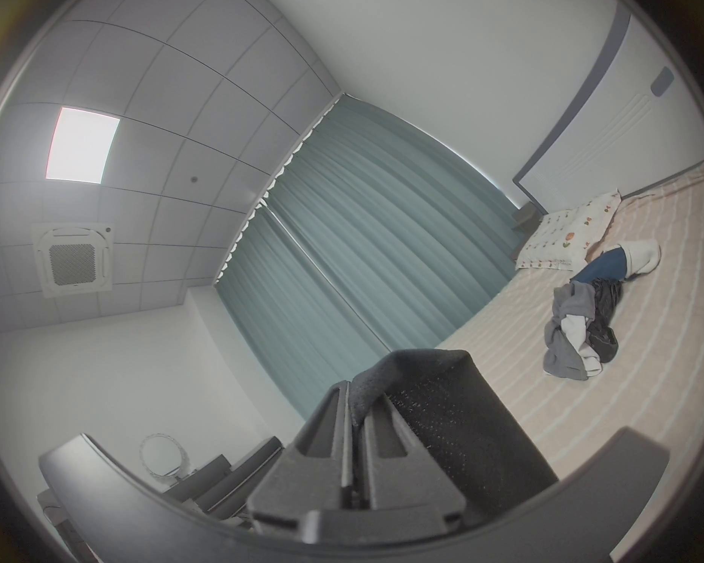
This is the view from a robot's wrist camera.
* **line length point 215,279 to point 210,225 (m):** 1.09
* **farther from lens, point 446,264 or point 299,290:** point 299,290
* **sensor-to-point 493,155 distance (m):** 1.03
